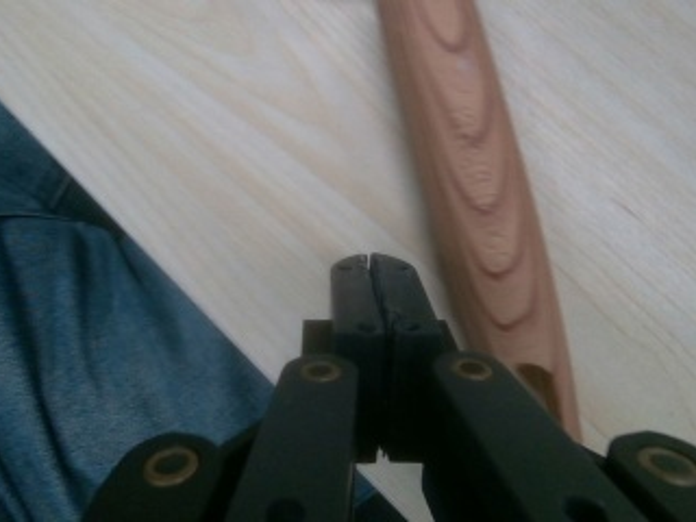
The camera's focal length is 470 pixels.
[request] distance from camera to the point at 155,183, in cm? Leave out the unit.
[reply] 13.8
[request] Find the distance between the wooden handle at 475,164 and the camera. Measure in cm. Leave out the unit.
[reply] 11.8
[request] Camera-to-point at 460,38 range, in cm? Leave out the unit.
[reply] 11.9
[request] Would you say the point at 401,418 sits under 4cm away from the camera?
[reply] no
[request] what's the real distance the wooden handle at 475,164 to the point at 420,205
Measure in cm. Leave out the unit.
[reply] 1.8
